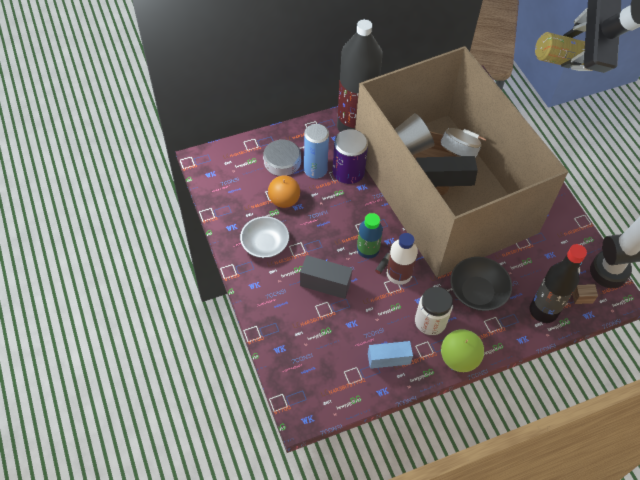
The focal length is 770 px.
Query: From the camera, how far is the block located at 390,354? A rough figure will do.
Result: Approx. 1.5 m
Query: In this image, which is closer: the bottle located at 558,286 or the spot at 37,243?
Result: The bottle located at 558,286
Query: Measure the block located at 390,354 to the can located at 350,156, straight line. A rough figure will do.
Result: Approx. 0.4 m
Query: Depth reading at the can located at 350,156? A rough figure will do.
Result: Approx. 1.7 m
